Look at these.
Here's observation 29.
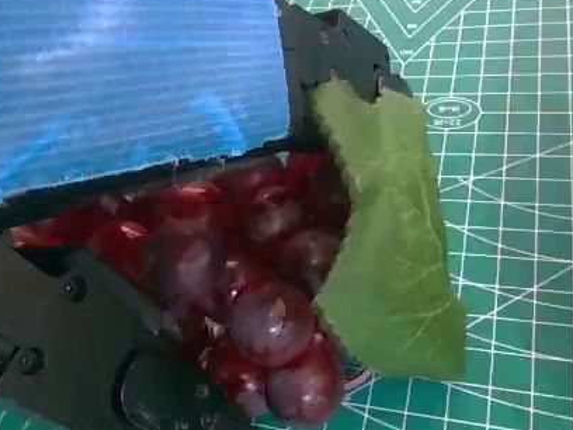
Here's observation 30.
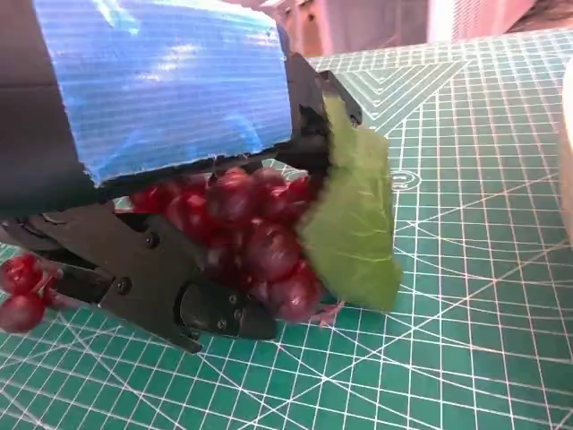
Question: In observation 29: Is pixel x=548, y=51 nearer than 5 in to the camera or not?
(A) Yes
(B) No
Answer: B

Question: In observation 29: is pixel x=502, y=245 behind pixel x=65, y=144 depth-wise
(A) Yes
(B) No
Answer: A

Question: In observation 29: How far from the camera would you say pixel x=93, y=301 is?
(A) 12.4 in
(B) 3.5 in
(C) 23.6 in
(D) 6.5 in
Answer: B

